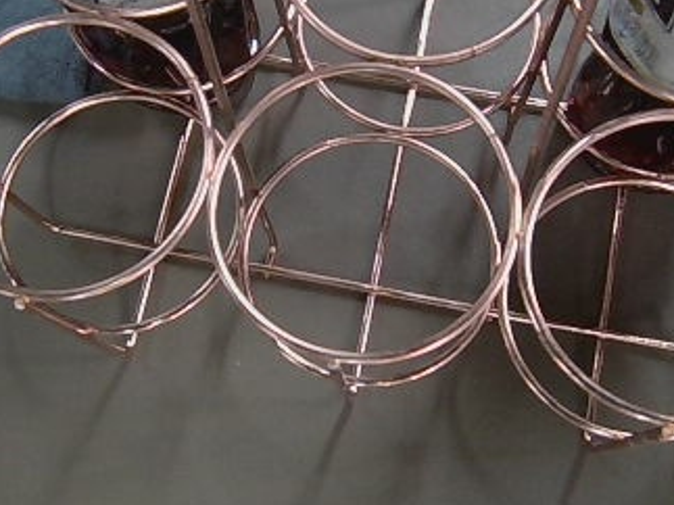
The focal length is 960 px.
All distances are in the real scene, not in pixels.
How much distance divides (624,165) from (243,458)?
17.4cm

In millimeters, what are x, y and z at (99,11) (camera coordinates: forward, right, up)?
(286, -71, 72)

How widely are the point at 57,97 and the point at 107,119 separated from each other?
0.90 inches

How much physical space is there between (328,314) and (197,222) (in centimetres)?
6.5

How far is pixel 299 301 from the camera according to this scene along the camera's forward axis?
37.6 centimetres

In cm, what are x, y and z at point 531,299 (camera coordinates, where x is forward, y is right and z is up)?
(25.4, 5.1, -1.2)

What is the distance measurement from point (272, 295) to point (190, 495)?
0.08 meters

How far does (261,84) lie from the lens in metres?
0.40

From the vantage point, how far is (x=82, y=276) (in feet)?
1.26

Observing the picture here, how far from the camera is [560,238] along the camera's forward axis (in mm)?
377

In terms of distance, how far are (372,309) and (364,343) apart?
0.01m

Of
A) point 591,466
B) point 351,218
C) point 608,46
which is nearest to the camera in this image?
point 608,46

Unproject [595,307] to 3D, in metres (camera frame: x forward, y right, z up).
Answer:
(0.369, 0.099, -0.021)

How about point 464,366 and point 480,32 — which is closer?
point 464,366

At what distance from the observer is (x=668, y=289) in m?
0.37

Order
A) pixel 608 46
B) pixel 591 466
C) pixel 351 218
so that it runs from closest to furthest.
pixel 608 46
pixel 591 466
pixel 351 218

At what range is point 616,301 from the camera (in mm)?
370

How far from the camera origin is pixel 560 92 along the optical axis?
226mm

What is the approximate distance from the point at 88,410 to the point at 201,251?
0.246ft

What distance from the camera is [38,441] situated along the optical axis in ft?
1.21

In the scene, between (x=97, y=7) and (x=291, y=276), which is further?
(x=291, y=276)

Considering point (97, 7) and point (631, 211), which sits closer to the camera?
point (97, 7)

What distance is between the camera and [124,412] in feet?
1.21
